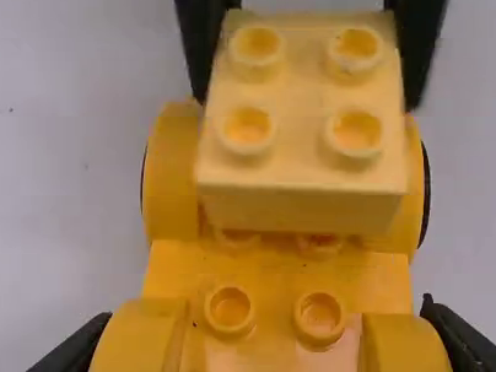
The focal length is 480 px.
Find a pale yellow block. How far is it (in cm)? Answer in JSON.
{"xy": [301, 156], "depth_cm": 7.4}
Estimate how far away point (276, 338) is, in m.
0.085
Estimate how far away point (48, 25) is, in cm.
16.6
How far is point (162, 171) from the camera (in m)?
0.095
